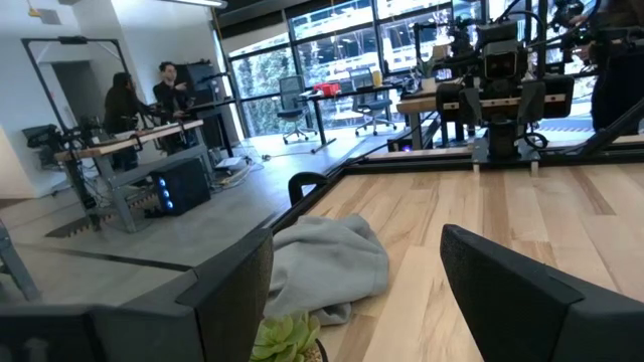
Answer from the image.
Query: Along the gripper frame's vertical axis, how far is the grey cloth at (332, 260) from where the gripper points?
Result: 6.3 inches down
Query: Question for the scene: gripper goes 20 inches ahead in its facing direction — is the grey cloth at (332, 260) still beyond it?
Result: No
